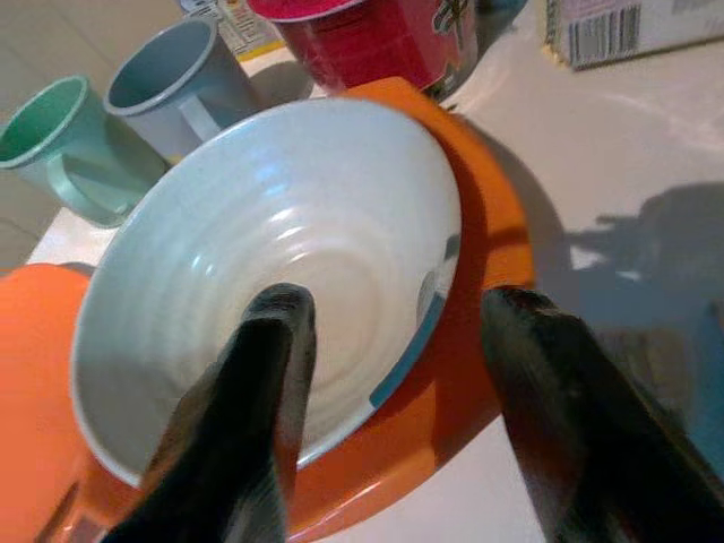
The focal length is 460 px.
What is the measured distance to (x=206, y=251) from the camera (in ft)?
0.70

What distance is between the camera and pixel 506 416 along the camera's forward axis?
0.09 meters

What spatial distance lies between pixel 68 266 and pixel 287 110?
0.24 m

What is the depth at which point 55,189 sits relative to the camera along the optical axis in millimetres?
278

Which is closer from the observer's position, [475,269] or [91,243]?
[475,269]

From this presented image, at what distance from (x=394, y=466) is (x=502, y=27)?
10.63 inches

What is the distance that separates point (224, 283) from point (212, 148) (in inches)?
2.43

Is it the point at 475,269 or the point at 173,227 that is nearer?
the point at 475,269

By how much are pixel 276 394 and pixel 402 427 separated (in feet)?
0.20

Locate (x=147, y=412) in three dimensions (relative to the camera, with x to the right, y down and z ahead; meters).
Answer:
(-0.079, 0.053, 0.166)

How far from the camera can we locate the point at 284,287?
103mm

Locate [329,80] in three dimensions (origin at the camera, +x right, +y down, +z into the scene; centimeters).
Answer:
(-1.9, -10.4, 25.6)

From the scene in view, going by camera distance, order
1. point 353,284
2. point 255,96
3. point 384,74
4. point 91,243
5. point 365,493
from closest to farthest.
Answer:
point 365,493 < point 353,284 < point 384,74 < point 255,96 < point 91,243

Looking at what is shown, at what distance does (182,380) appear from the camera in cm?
18.6

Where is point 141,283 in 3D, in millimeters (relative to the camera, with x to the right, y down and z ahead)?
(-96, 8, 198)

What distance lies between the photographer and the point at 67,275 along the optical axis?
30.6 cm

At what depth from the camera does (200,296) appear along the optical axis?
0.686ft

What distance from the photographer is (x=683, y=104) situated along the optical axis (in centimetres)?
20.4

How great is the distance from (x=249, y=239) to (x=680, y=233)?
0.18 m

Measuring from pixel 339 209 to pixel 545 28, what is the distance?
0.14 metres

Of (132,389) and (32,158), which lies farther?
(32,158)

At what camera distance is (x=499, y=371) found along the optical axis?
95mm

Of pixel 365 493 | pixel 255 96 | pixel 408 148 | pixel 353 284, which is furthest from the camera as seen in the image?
pixel 255 96
